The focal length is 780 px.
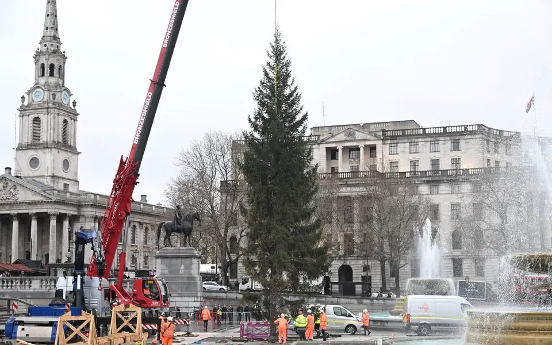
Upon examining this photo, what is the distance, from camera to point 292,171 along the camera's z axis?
34.5m

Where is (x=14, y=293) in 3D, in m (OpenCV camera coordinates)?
(-16.78, 7.75, 50.03)

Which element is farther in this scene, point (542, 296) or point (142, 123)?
point (142, 123)

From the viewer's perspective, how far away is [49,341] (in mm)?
27234

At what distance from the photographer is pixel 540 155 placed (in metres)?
31.0

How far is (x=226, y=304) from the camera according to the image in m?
58.5

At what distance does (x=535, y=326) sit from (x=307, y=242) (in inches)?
630

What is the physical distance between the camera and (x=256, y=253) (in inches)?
1383

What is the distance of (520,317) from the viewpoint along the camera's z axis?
64.9 ft

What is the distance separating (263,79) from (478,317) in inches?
718

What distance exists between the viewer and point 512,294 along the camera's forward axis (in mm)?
33219

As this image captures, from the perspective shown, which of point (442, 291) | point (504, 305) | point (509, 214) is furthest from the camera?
point (509, 214)

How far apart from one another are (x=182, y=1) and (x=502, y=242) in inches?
1834

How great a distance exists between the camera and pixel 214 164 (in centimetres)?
7219

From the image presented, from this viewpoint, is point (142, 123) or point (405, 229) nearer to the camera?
point (142, 123)

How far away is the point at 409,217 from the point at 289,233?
143 ft

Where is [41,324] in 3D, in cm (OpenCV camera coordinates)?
(-821, 533, 2738)

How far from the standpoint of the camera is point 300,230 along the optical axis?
3494 cm

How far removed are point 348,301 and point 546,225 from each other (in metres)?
17.0

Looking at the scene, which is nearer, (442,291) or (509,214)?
(442,291)

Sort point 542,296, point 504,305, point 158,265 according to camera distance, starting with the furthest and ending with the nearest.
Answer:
point 158,265, point 504,305, point 542,296

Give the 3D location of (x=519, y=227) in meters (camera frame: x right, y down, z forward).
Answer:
(21.59, 4.92, 69.25)

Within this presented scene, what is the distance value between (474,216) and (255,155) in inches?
1803
